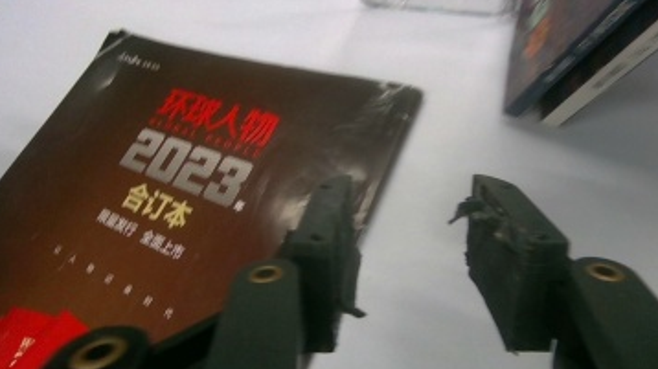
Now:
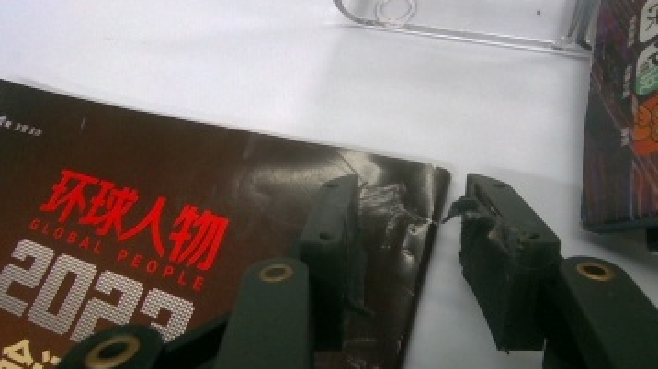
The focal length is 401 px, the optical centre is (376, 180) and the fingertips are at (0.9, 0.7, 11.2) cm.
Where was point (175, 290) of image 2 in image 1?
[242, 157]
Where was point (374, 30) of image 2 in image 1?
[381, 11]
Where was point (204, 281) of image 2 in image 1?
[260, 153]
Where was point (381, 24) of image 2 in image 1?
[387, 7]
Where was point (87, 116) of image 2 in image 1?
[191, 58]
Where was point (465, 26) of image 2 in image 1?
[442, 5]
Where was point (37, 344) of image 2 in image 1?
[151, 187]
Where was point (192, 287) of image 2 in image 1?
[252, 155]
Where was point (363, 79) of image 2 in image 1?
[372, 40]
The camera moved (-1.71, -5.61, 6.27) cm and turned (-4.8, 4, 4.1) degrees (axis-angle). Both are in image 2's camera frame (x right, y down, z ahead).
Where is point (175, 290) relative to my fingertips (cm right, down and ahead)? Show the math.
Match in image 1: (242, 157)
Lens distortion: small
Corrected for the turn = (242, 157) rotated by (4.8, -4, -4.1) degrees = (206, 133)
Disparity in y = 133 - 290 = -157 px
Pixels from centre = 133 - 180 = -47 px
Depth = (focal length * move down - pixels from centre * move ahead) / disparity = (401 * (-5.61) - (-47) * 6.27) / (-157) = (-2249.61 - (-294.69)) / (-157) = -1954.92 / (-157) = 12.5 cm
Right of the camera = (x - centre x) * depth / focal length = (175 - 376) * 12.5 / 401 = -6.3 cm
Down from the camera = (y - centre y) * depth / focal length = (290 - 180) * 12.5 / 401 = 3.4 cm
From the fingertips = (right, down, depth) - fingertips = (-6.3, 3.4, 12.5) - (0.9, 0.7, 11.2) = (-7.2, 2.7, 1.3) cm
Would closing now pinch that exact spot? no
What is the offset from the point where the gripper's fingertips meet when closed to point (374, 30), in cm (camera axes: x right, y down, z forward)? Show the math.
Match in image 1: (381, 11)
Lens distortion: small
Corrected for the turn = (381, 11) rotated by (4.8, -4, -4.1) degrees = (339, -30)
Disparity in y = -30 - 30 = -60 px
Pixels from centre = -30 - 180 = -210 px
Depth = (focal length * move down - pixels from centre * move ahead) / disparity = (401 * (-5.61) - (-210) * 6.27) / (-60) = (-2249.61 - (-1316.7)) / (-60) = -932.91 / (-60) = 15.5 cm
Right of the camera = (x - centre x) * depth / focal length = (374 - 376) * 15.5 / 401 = -0.1 cm
Down from the camera = (y - centre y) * depth / focal length = (30 - 180) * 15.5 / 401 = -5.8 cm
From the fingertips = (right, down, depth) - fingertips = (-0.1, -5.8, 15.5) - (0.9, 0.7, 11.2) = (-1.0, -6.5, 4.3) cm
Would closing now pinch that exact spot? no
